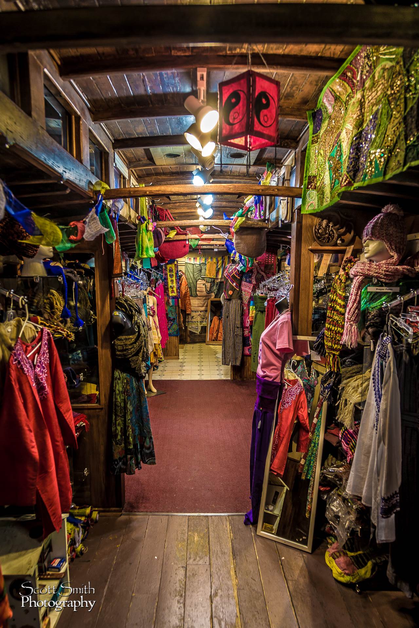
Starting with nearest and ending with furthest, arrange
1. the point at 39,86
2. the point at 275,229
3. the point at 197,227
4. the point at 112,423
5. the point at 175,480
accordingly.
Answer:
the point at 39,86
the point at 112,423
the point at 175,480
the point at 275,229
the point at 197,227

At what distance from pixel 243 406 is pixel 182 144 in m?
3.88

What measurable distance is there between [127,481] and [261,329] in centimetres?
324

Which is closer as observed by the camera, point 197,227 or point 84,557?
point 84,557

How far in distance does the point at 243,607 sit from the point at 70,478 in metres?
1.61

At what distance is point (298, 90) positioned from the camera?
2.08m

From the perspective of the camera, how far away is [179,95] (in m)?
2.24

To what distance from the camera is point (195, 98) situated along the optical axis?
6.72 ft

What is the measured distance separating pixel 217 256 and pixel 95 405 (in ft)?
21.2

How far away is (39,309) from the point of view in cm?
221

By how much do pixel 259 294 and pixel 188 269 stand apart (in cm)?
386

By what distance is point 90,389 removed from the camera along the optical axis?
2.66 meters

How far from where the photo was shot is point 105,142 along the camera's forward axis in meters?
2.65

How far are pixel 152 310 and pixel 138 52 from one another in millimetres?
4082

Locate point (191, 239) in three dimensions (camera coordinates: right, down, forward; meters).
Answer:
(-0.36, -1.48, 5.79)

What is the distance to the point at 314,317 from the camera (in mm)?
2955

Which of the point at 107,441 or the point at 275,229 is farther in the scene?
the point at 275,229

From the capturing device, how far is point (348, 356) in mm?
2182

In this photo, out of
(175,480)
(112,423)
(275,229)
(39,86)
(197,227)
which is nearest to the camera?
(39,86)

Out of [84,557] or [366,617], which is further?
[84,557]

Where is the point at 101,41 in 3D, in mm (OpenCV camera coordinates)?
(-351, -886, 945)

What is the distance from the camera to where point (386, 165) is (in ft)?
4.33

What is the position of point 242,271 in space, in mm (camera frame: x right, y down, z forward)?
(639, -822, 5590)
